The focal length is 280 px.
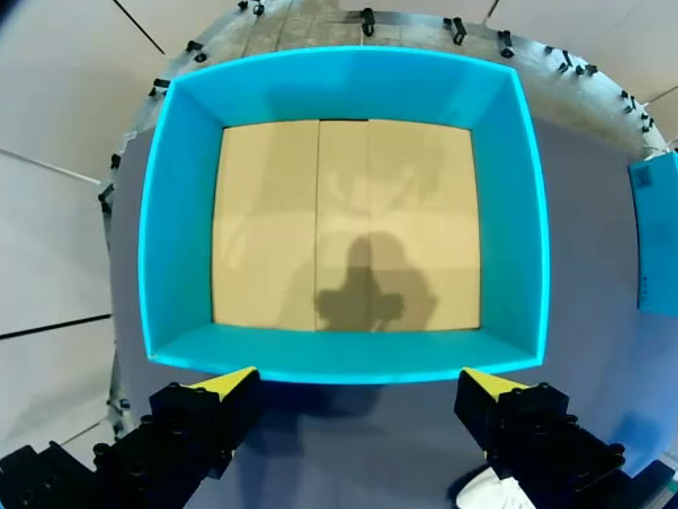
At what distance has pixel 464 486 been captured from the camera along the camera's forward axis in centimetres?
31.1

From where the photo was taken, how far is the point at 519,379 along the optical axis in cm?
31.7

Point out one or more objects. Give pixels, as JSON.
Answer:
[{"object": "shoe", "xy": [489, 499]}]

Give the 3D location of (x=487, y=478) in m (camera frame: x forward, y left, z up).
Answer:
(0.284, -0.228, -0.355)

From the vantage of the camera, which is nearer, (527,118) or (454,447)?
(527,118)

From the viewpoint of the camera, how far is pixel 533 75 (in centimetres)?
107.2

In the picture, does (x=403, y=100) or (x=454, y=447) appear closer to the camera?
(x=403, y=100)

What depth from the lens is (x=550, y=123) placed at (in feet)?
1.090

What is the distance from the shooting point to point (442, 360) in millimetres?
218

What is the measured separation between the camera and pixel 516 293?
0.238 meters

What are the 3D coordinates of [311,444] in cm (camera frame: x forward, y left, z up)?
(33.4, 4.6, -27.4)

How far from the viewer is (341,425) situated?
333 millimetres

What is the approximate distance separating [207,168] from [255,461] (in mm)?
442

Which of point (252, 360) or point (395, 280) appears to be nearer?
point (252, 360)

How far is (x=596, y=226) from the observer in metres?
0.317

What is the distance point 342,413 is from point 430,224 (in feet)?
0.911

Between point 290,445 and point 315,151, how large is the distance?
0.418 metres

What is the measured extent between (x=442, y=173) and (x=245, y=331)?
0.320 metres
